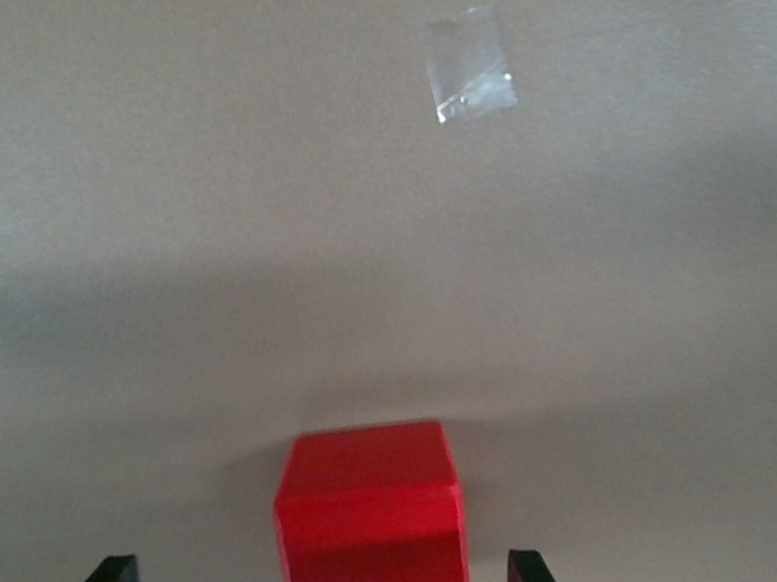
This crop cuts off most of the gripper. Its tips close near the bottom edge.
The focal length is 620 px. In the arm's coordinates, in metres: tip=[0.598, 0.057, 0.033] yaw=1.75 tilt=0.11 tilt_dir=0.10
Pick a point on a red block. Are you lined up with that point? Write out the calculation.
Red block: at (374, 536)
Where the gripper would land: (327, 565)
Error right in the picture ≈ 0.013 m
Error up in the picture ≈ 0.008 m
Picture right, in the arm's axes = (cos(yaw), sin(yaw)) = (cos(1.75), sin(1.75)) = (-0.178, 0.984)
Picture up, in the arm's axes = (-sin(yaw), cos(yaw)) = (-0.984, -0.178)
Move = error right × picture right + error up × picture up = 0.013 × (-0.178, 0.984) + 0.008 × (-0.984, -0.178) = (-0.010, 0.011) m
Goal = tip + move = (0.598, 0.057) + (-0.010, 0.011) = (0.588, 0.068) m
Distance to move = √((-0.010)² + 0.011²) = 0.015 m
Lined up (within 0.02 m)? 0.015 < 0.02, so yes
